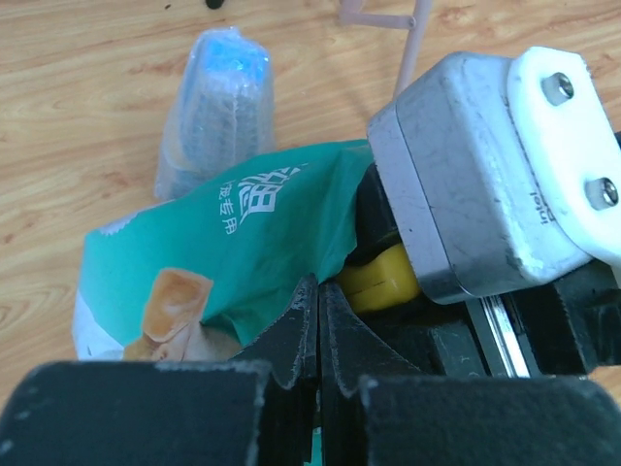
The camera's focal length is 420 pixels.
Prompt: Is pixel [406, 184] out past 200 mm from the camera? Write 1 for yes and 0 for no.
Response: 0

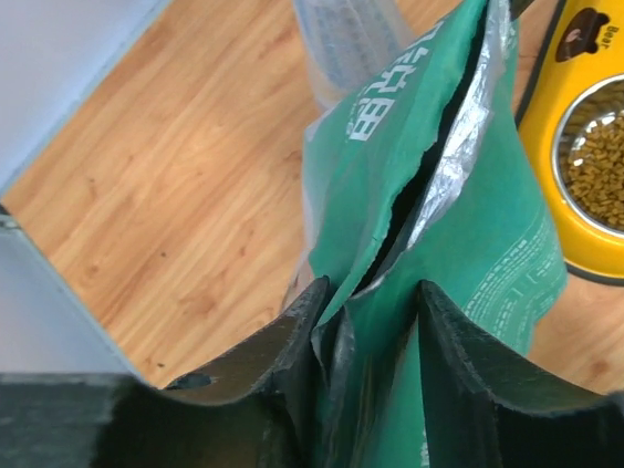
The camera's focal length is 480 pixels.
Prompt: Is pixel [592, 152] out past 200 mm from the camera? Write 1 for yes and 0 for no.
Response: 1

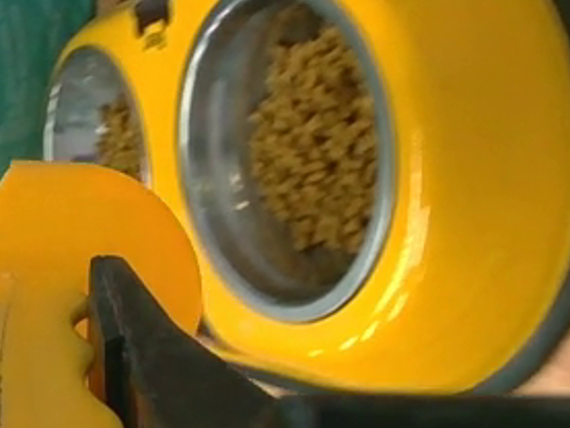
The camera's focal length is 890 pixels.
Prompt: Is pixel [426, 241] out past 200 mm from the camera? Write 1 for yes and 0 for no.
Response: 1

